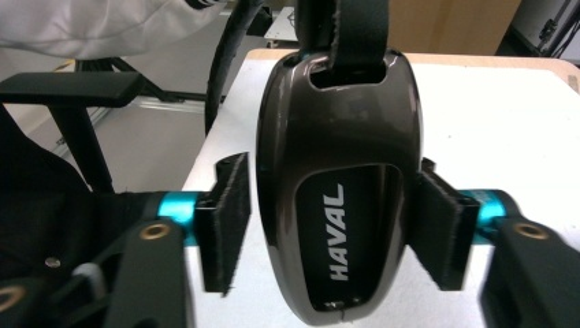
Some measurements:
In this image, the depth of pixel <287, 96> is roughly 0.070 metres.
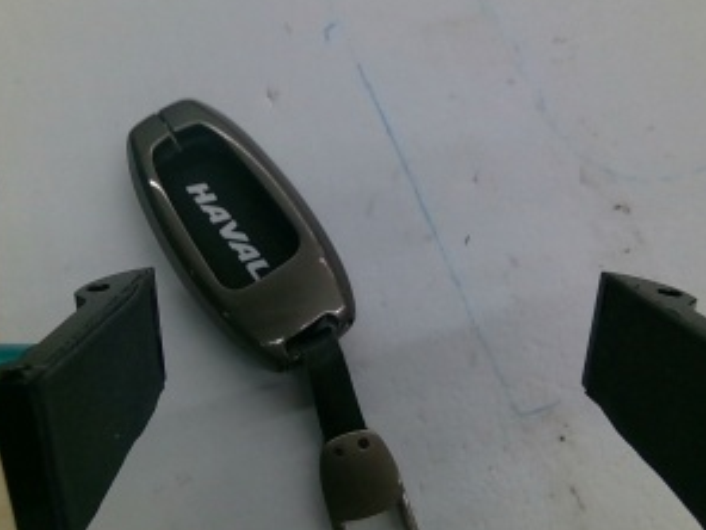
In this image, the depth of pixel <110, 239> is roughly 0.159 metres.
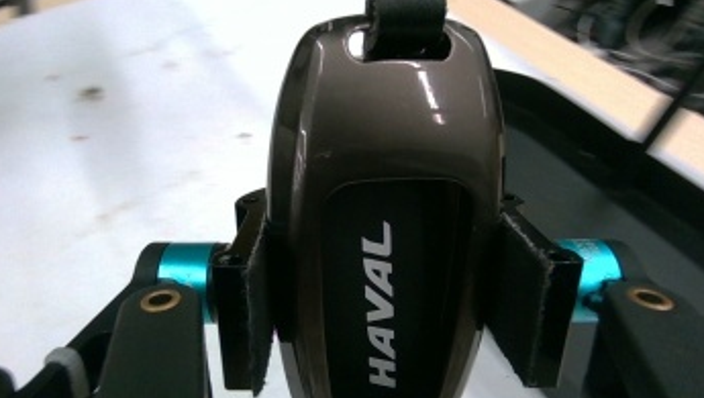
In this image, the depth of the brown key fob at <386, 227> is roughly 0.082 metres.
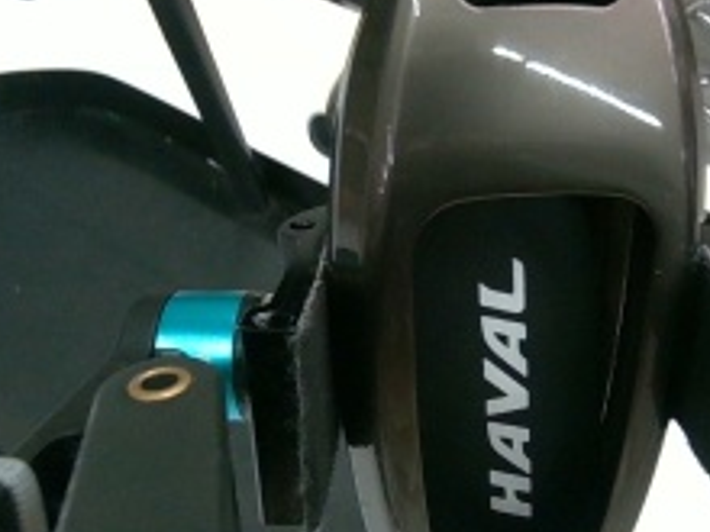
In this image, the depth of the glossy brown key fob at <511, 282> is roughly 0.079 metres.
